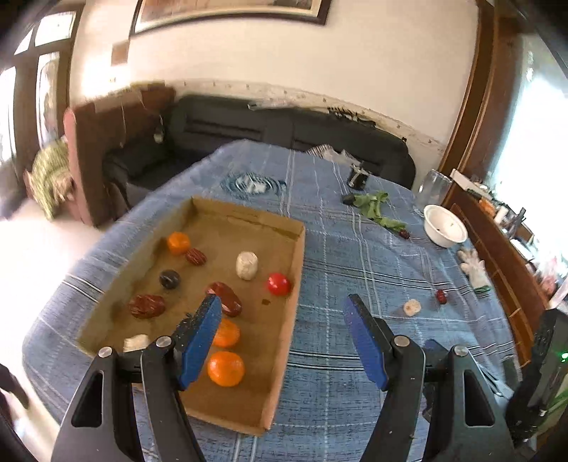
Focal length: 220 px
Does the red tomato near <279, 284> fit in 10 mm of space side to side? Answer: No
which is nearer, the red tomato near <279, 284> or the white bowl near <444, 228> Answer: The red tomato
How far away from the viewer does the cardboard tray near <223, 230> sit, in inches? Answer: 13.8 in
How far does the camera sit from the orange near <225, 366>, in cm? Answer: 16.8 cm
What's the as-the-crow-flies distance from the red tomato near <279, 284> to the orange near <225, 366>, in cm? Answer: 12.4 cm
